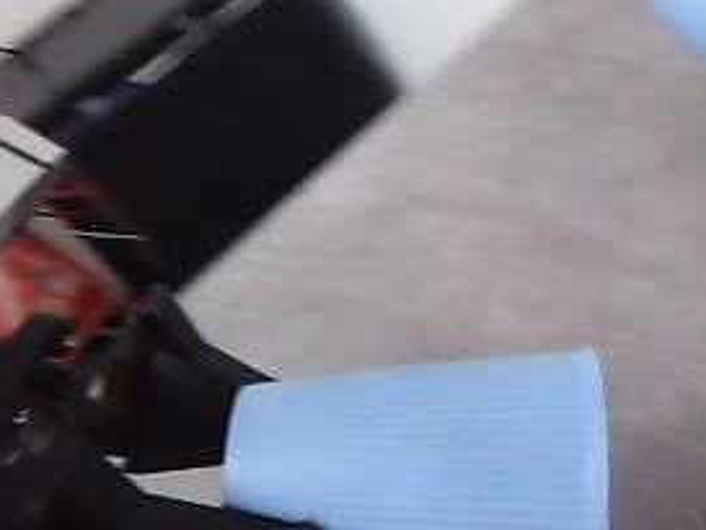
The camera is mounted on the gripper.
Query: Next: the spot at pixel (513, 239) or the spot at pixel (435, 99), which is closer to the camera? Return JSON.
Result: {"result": "spot at pixel (513, 239)"}
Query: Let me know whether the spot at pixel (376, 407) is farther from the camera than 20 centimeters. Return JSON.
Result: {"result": true}
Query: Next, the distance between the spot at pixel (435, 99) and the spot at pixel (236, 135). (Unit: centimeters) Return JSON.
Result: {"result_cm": 88.0}
